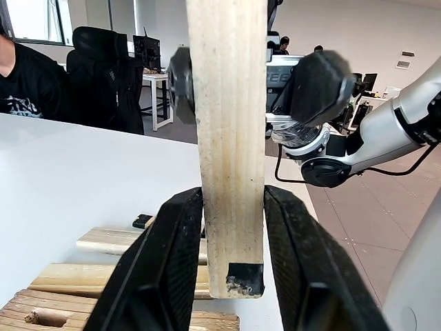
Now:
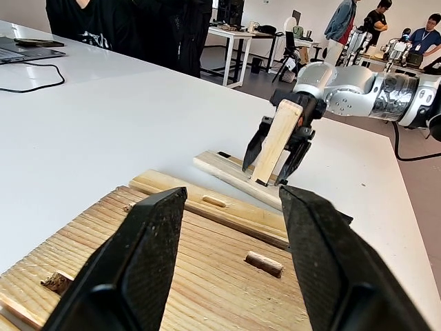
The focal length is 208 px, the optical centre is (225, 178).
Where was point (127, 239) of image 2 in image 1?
on the gripper
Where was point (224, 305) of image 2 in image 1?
out of view
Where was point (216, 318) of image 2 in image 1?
out of view
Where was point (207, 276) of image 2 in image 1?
out of view
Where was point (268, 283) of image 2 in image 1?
out of view
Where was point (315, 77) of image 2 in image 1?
moved
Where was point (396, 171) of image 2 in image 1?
[304, 190]
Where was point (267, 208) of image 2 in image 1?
hidden
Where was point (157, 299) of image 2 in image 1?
on the gripper
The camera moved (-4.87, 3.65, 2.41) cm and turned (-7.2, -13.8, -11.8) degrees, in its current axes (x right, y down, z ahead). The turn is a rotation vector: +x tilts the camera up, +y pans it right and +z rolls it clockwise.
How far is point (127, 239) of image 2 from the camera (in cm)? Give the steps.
In image 1: it moves with the camera, so can't triangulate
Estimated depth ≈ 6.0 cm
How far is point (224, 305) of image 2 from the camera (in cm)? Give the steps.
In image 1: out of view, so can't triangulate
Estimated depth ≈ 16.3 cm
